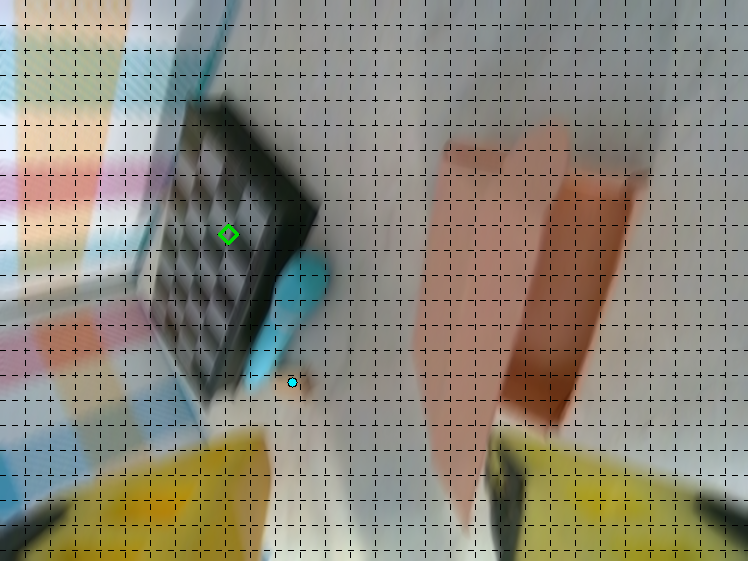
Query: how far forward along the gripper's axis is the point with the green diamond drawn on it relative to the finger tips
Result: 14.7 inches
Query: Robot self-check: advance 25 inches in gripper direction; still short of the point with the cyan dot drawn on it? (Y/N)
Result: N
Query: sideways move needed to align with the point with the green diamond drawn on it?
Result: left by 5.8 inches
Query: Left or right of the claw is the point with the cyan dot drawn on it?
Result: left
